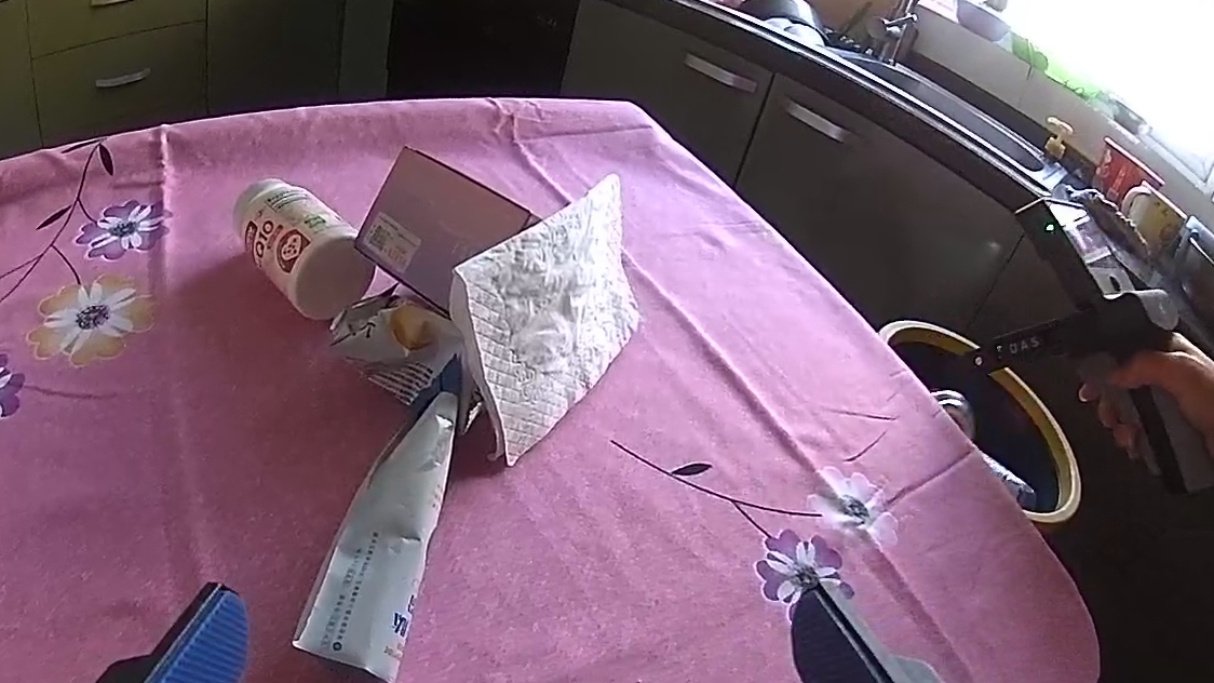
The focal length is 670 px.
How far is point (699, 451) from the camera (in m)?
0.29
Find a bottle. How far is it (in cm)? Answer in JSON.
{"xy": [298, 246], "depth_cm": 28.4}
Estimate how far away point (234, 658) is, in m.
0.10
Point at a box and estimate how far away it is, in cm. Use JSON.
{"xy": [444, 230], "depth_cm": 26.7}
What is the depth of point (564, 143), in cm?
50.1
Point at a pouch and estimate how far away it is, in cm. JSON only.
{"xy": [385, 554], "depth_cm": 20.7}
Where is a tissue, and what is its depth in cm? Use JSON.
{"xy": [557, 306], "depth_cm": 27.0}
